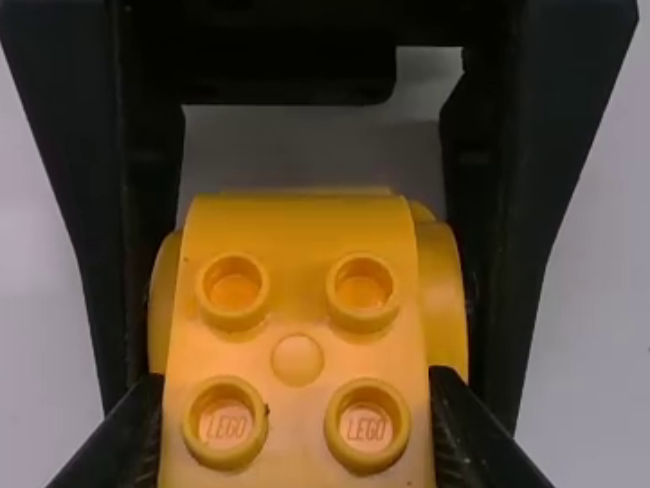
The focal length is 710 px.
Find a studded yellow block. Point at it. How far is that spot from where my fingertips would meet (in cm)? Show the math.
Where the fingertips would meet: pixel (303, 411), depth ≈ 9.5 cm
Studded yellow block: pixel (306, 310), depth ≈ 8.9 cm
Forward = object depth - fingertip depth = 8.9 - 9.5 = -0.6 cm
Right of the fingertips ≈ 0.0 cm
Down from the fingertips ≈ -1.5 cm
Straight-line distance = sqrt(forward^2 + right^2 + down^2) = sqrt((-0.6)^2 + 0.0^2 + (-1.5)^2) = 1.6 cm
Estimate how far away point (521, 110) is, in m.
0.112
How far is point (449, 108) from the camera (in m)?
0.160
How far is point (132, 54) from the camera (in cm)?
12.4
